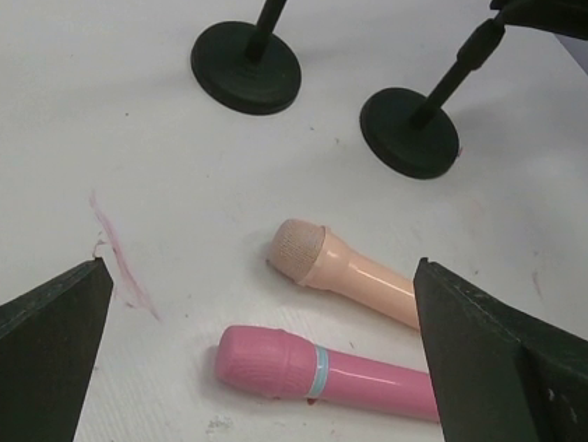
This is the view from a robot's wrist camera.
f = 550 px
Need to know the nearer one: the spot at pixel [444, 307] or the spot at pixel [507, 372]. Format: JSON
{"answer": "spot at pixel [507, 372]"}
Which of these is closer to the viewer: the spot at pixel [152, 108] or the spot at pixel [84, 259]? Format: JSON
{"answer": "spot at pixel [84, 259]"}
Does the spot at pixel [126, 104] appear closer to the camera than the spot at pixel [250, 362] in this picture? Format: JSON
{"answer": false}
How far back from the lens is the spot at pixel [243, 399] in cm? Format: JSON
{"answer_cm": 37.8}
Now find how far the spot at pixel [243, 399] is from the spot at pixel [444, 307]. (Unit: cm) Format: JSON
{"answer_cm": 28.2}
